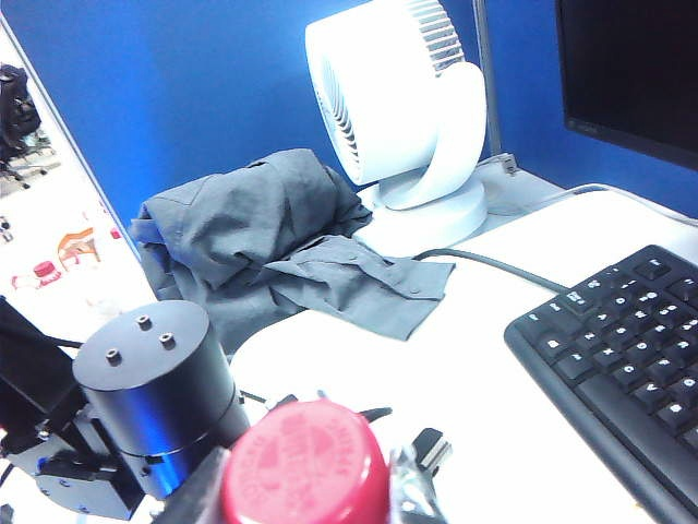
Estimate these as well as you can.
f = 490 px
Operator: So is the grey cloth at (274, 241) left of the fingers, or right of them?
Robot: left
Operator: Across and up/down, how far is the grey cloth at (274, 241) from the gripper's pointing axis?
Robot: 0.085 metres left, 0.176 metres down
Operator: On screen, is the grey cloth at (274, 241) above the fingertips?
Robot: yes
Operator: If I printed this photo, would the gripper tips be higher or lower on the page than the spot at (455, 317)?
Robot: lower
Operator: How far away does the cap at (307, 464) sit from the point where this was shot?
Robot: about 0.088 metres
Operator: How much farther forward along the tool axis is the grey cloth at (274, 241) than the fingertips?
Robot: about 0.395 metres
